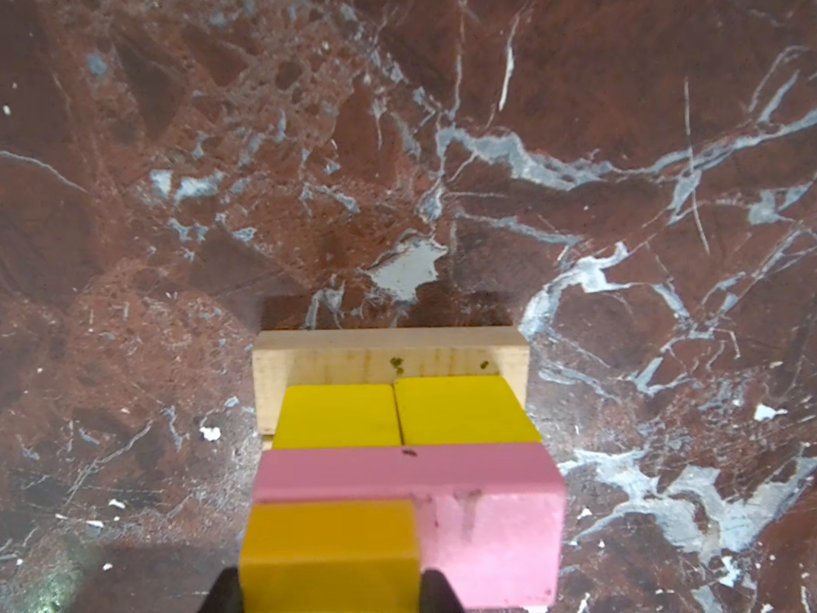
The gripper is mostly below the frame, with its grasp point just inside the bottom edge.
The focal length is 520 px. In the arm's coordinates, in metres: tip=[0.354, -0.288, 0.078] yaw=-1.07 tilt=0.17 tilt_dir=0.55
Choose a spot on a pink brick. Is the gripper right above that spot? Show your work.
Pink brick: pixel (412, 475)
Where the gripper would land: (335, 607)
Gap right in the picture ≈ 0.015 m
Gap up in the picture ≈ 0.017 m
Picture right, in the arm's axes = (cos(yaw), sin(yaw)) = (cos(-1.07), sin(-1.07)) = (0.480, -0.877)
Picture up, in the arm's axes = (-sin(yaw), cos(yaw)) = (0.877, 0.480)
Move = gap right × picture right + gap up × picture up = 0.015 × (0.480, -0.877) + 0.017 × (0.877, 0.480) = (0.022, -0.005) m
New position = tip + move = (0.354, -0.288) + (0.022, -0.005) = (0.376, -0.293) m
Length of the move = √(0.022² + (-0.005)²) = 0.023 m
Lined up (within 0.02 m)? 0.023 ≥ 0.02, so no
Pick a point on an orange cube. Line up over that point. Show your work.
Orange cube: pixel (327, 567)
Where the gripper would land: (335, 607)
Gap right in the picture ≈ -0.002 m
Gap up in the picture ≈ 0.013 m
Picture right, in the arm's axes = (cos(yaw), sin(yaw)) = (cos(-1.07), sin(-1.07)) = (0.480, -0.877)
Picture up, in the arm's axes = (-sin(yaw), cos(yaw)) = (0.877, 0.480)
Move = gap right × picture right + gap up × picture up = -0.002 × (0.480, -0.877) + 0.013 × (0.877, 0.480) = (0.010, 0.008) m
New position = tip + move = (0.354, -0.288) + (0.010, 0.008) = (0.364, -0.280) m
Length of the move = √(0.010² + 0.008²) = 0.013 m
Lined up to begin with (within 0.02 m)? 0.013 < 0.02, so yes
